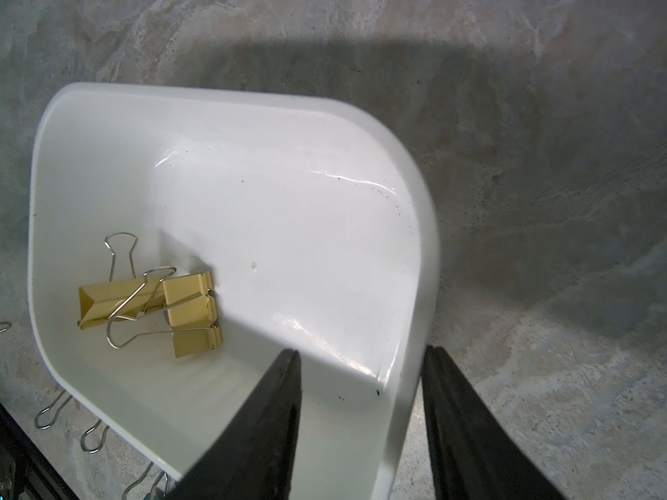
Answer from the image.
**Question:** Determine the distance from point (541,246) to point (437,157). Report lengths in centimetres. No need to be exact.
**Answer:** 6 cm

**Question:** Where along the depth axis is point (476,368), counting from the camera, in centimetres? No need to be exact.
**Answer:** 14 cm

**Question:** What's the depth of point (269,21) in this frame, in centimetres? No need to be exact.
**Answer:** 19 cm

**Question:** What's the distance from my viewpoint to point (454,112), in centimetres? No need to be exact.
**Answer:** 14 cm

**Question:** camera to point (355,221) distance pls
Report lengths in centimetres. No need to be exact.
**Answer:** 16 cm

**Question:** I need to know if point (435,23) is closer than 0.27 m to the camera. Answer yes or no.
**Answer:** Yes

